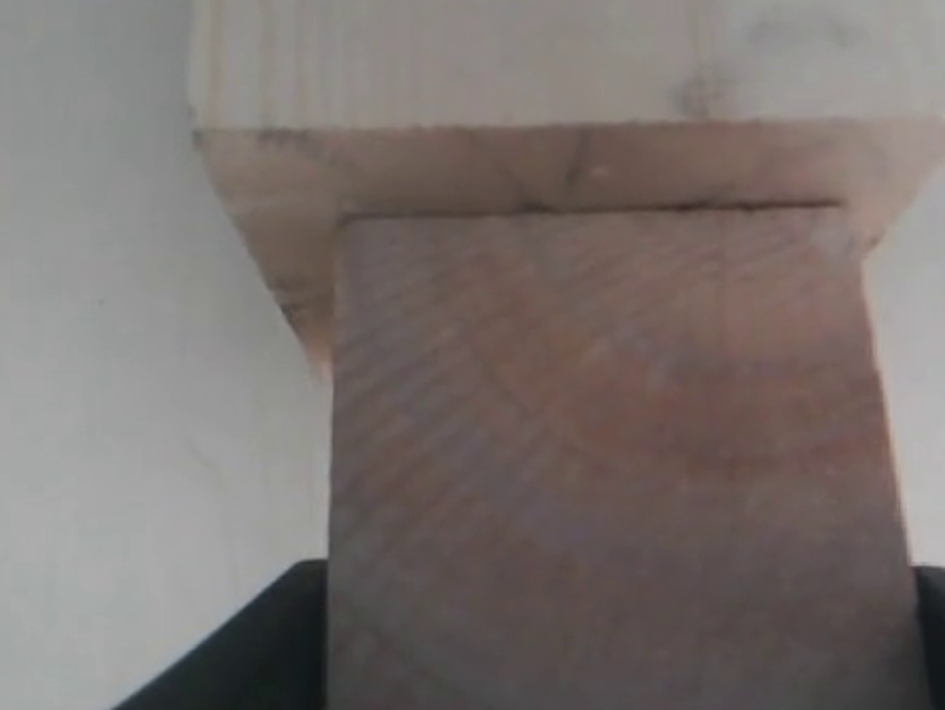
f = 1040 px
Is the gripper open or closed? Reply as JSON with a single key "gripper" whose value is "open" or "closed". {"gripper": "open"}
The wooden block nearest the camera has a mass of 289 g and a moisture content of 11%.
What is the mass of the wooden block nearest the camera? The mass of the nearest wooden block is 289 g.
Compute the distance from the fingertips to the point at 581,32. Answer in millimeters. 66
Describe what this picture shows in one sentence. A close-up of a wooden block with visible growth rings on its end, held between dark gripper fingers in front of or above another piece of pale wood, with a plain whitish surface behind.
